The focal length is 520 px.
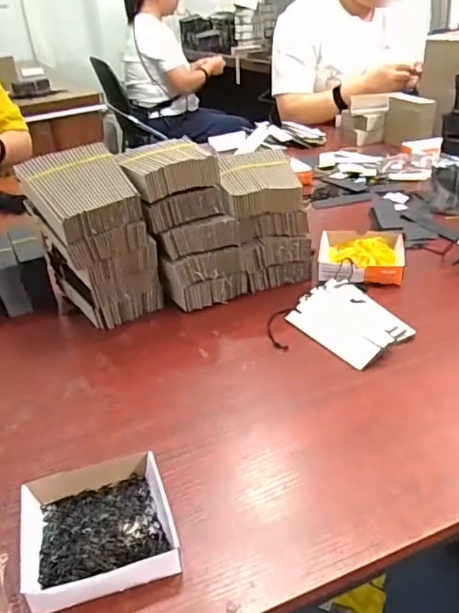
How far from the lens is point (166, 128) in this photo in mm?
2541

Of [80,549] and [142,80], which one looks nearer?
[80,549]

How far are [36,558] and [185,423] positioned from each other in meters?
0.174

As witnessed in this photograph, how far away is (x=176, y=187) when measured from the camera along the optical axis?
606mm

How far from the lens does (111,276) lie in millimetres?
615

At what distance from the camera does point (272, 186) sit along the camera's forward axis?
0.643 metres

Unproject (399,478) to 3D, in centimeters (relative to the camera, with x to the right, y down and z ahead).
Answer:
(13.7, 13.8, 41.6)

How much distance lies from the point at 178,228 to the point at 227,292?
4.43 inches

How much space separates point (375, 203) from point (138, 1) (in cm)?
204.7

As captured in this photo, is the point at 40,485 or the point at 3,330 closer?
the point at 40,485

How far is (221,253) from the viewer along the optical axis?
0.650 meters

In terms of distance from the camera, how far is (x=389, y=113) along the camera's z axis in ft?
4.342

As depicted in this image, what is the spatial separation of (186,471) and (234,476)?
41 mm

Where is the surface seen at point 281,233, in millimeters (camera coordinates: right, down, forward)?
(66, -92, 675)

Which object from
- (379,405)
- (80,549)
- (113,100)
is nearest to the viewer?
(80,549)

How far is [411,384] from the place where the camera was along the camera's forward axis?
51.4 centimetres

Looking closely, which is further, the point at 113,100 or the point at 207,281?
the point at 113,100

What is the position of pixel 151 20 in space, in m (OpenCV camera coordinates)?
(-0.361, -1.311, 2.468)

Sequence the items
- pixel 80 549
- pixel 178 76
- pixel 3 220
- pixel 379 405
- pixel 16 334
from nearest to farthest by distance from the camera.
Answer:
pixel 80 549
pixel 379 405
pixel 16 334
pixel 3 220
pixel 178 76

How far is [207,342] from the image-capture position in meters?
0.601

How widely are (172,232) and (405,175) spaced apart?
26.02 inches

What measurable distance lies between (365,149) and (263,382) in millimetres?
995

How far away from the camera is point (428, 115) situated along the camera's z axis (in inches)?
48.19
